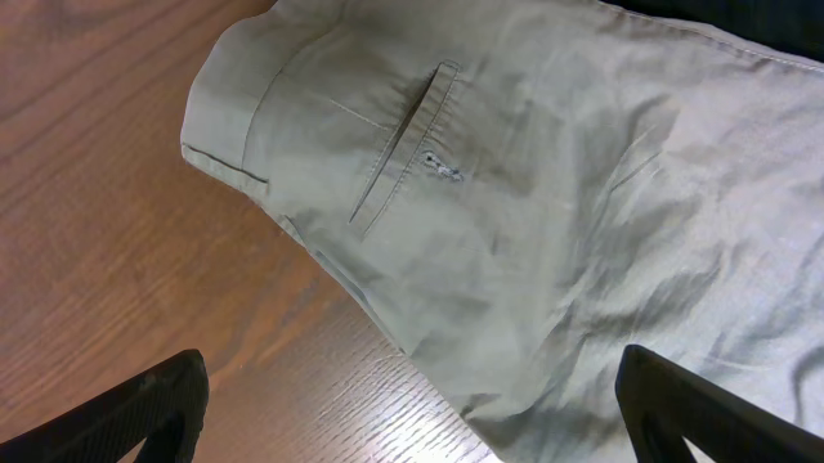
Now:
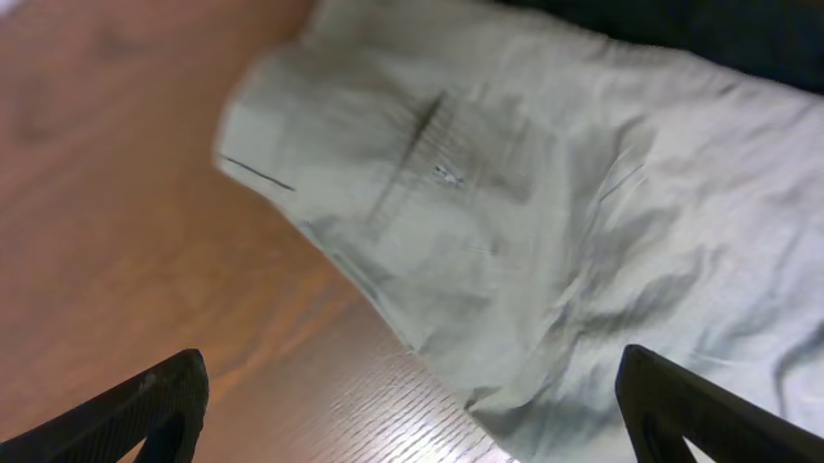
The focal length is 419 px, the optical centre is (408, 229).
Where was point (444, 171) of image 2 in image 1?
[437, 162]
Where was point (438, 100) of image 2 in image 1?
[429, 80]
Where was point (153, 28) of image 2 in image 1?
out of view
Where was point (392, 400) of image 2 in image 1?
[383, 405]
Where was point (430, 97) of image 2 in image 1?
[421, 75]
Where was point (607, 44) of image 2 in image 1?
[620, 15]
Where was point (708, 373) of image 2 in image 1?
[723, 378]
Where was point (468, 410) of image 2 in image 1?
[464, 418]
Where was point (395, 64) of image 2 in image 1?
[381, 38]
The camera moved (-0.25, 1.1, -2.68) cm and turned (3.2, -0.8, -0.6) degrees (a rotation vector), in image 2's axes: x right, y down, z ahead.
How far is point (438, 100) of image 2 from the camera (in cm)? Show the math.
Match in image 1: (429, 80)
Lens distortion: small
Corrected for the turn = (429, 80) rotated by (-3.2, 0.8, 0.6) degrees = (436, 106)
Shift in y = 106 − 100 = 6 px, too small to triangulate
Depth ≈ 26.2 cm
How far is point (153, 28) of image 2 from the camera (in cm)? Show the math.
Match in image 1: out of view, so can't triangulate
Depth ≈ 31.6 cm
